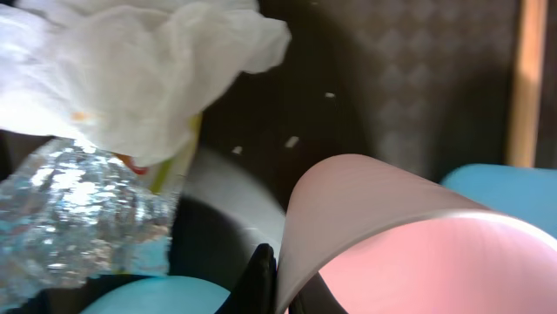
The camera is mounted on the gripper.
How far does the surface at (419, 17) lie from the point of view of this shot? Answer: 144 mm
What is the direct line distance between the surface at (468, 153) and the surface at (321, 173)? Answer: 104 mm
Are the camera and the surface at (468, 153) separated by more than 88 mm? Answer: Yes
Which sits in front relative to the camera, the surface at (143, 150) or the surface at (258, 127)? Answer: The surface at (143, 150)
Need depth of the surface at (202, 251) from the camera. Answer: 143 mm
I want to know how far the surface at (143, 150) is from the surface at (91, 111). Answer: 21 mm
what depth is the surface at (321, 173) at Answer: 122 mm
